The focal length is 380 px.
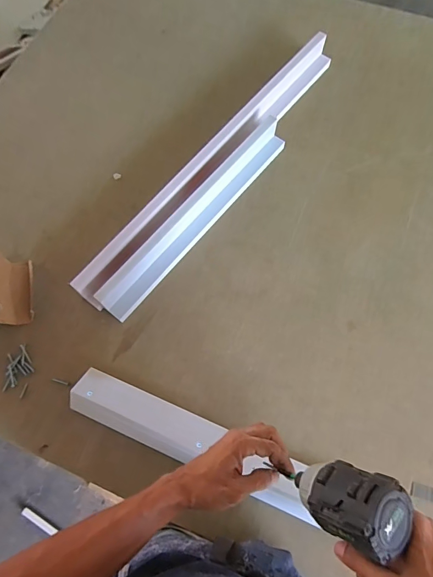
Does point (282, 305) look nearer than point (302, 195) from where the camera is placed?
Yes

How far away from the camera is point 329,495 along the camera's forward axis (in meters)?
0.361

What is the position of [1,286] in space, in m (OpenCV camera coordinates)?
(-0.369, -0.003, 0.651)

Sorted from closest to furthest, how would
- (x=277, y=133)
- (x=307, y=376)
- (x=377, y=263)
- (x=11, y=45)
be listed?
(x=307, y=376) < (x=377, y=263) < (x=277, y=133) < (x=11, y=45)

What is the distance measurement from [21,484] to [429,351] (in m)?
1.338

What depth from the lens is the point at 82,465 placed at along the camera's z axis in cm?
58.5

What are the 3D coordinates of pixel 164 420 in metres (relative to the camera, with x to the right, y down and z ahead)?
(-0.081, 0.202, 0.582)

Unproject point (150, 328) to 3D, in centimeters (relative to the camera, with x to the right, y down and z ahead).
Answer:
(-11.7, 7.1, 66.8)

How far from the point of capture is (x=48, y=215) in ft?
2.424

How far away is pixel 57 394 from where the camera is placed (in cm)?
63.7

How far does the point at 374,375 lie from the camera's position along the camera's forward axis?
634mm

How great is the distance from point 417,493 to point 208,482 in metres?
0.356

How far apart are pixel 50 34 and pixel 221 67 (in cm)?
39.8

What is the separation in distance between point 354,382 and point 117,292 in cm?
42.7

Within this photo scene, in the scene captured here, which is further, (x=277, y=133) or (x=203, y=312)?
(x=277, y=133)

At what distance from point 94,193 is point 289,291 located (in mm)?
426

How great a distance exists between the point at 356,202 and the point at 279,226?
0.161 meters

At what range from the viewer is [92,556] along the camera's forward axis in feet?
1.208

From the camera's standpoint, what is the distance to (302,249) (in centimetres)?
71.0

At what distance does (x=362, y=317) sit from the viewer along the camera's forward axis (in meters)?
0.670

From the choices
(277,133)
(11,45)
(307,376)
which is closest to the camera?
(307,376)

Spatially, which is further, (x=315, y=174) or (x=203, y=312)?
(x=315, y=174)

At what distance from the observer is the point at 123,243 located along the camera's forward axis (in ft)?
2.178
